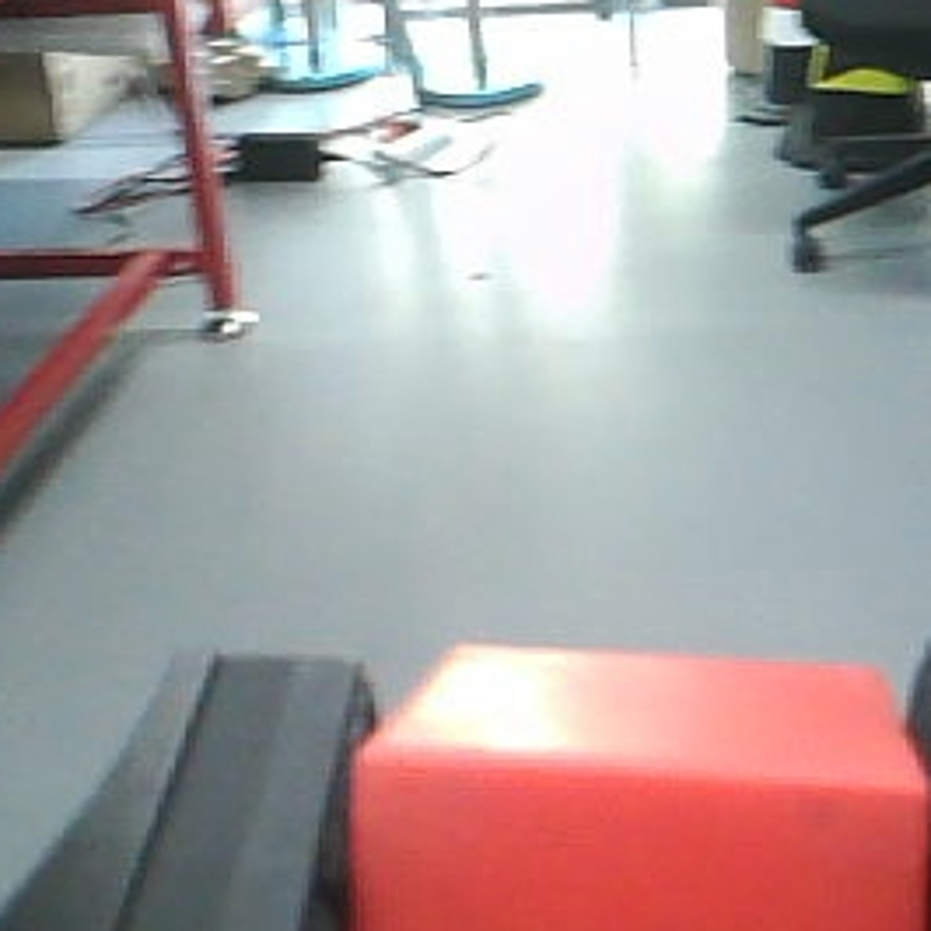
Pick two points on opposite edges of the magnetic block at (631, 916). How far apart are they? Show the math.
True span ≈ 3.1 cm
Opposite edges: (355, 916), (922, 916)
Apparent span = 922 - 355 = 567 px
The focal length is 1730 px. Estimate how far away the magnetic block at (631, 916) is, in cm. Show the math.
Depth = focal length × true span / apparent span = 1730 × 3.1 / 567 = 9.5 cm
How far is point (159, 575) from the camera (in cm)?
206.5
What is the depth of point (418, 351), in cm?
259.4
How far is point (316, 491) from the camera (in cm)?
222.6
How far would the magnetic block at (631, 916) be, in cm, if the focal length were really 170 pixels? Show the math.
Depth = focal length × true span / apparent span = 170 × 3.1 / 567 = 0.9 cm
